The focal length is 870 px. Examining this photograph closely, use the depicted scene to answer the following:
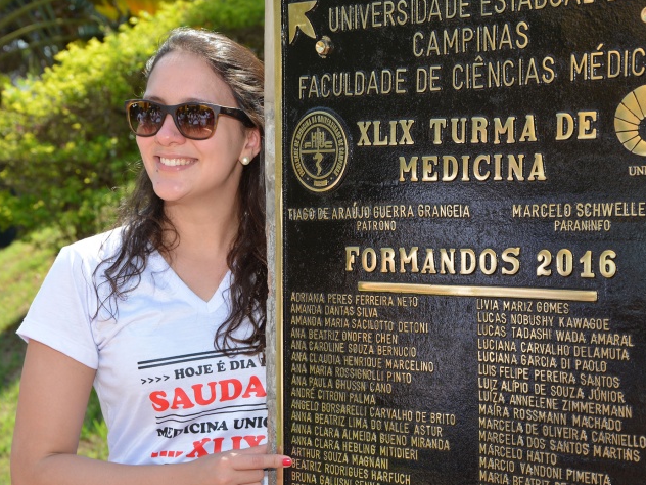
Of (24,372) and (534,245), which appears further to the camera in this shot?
(24,372)

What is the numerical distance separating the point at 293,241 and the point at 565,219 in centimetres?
68

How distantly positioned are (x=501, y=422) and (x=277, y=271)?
671 millimetres

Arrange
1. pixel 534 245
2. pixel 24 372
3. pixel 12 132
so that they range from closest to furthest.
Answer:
1. pixel 534 245
2. pixel 24 372
3. pixel 12 132

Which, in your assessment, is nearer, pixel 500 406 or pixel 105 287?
pixel 500 406

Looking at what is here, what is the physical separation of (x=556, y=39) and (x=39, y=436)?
1536mm

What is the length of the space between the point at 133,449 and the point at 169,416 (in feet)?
0.42

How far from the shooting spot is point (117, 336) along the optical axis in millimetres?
2281

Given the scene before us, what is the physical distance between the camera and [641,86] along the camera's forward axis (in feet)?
5.77

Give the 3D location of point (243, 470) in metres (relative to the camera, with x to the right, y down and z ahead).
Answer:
(-0.19, 0.55, 2.10)

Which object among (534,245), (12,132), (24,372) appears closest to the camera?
(534,245)

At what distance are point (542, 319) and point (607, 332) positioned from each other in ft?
0.45

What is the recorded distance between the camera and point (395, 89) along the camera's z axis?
204 centimetres

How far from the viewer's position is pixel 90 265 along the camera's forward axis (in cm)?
232

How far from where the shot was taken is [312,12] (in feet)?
7.04

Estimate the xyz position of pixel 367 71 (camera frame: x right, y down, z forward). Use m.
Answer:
(0.11, -0.41, 2.08)

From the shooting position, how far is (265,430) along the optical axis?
2383 millimetres

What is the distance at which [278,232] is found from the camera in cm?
222

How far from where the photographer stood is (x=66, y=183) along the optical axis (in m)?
6.90

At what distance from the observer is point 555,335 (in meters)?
1.85

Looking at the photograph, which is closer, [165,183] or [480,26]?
[480,26]

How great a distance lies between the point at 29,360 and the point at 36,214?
497 cm

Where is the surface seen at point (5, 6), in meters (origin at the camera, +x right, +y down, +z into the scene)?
(-3.94, -2.93, 10.69)
